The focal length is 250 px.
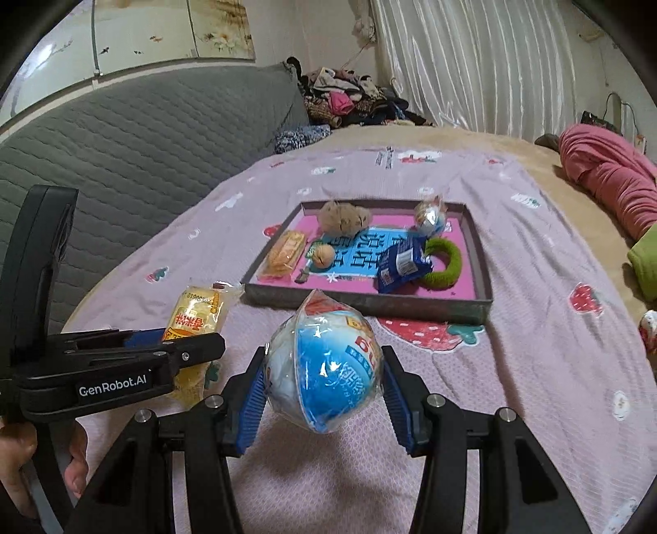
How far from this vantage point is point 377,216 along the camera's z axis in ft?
1.412

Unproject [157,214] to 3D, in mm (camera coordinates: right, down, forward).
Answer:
(-523, -226, 631)

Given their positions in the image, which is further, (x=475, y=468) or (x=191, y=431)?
(x=475, y=468)

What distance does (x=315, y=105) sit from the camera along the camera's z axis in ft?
4.776

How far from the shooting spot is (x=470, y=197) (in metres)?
0.422

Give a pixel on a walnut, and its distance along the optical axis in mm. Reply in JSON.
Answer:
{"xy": [322, 255], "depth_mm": 336}

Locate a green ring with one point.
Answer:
[445,263]

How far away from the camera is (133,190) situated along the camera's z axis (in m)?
0.542

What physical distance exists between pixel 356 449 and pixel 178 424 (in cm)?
14.6

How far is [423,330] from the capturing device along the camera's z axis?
249mm

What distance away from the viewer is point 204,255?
0.439 metres

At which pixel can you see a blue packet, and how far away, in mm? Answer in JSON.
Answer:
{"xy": [400, 263], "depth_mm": 277}

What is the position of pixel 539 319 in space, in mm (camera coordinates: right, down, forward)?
(243, 37, 209)

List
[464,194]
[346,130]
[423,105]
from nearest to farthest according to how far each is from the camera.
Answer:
[464,194] < [346,130] < [423,105]

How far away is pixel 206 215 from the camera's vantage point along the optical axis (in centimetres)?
58.0

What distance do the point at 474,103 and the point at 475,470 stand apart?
8.839 ft

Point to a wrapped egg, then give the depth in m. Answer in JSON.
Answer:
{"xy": [324, 365], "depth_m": 0.092}

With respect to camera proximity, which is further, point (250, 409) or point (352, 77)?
point (352, 77)

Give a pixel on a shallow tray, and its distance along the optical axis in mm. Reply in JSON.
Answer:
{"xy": [369, 304], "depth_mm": 271}

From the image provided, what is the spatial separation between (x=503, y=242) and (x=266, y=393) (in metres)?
0.393

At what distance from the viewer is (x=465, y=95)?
1.558 meters

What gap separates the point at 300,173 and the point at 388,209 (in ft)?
1.173
